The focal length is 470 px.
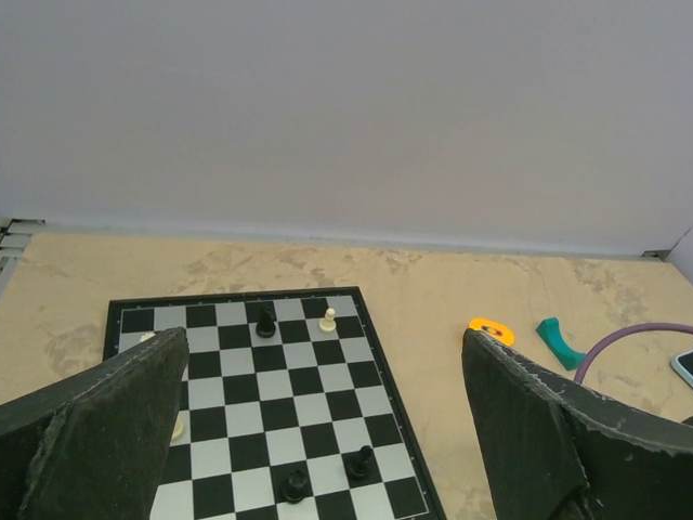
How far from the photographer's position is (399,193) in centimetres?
72.8

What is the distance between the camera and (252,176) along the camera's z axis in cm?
66.7

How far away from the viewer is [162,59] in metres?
0.542

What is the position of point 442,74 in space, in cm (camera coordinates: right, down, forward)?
(12.4, -24.1, 60.3)

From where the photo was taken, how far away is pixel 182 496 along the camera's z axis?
40.9 centimetres

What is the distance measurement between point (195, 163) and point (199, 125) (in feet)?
0.188

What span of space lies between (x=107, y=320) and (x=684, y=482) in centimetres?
57.3

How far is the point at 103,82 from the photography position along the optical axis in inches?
21.68

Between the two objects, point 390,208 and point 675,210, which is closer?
point 390,208

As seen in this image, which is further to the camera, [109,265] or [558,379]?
[109,265]

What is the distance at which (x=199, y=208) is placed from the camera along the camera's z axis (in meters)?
0.691

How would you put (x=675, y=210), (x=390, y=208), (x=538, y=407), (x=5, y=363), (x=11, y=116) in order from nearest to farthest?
(x=538, y=407), (x=5, y=363), (x=11, y=116), (x=390, y=208), (x=675, y=210)

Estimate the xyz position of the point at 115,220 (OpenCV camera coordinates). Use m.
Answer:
(-0.339, -0.058, 0.681)

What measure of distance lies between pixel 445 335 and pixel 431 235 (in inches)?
8.45

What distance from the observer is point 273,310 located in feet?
1.929

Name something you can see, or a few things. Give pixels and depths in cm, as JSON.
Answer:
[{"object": "chessboard", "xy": [240, 401], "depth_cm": 48.8}]

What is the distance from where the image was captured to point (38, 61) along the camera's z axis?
1.721 feet

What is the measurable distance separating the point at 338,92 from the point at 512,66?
23.3cm
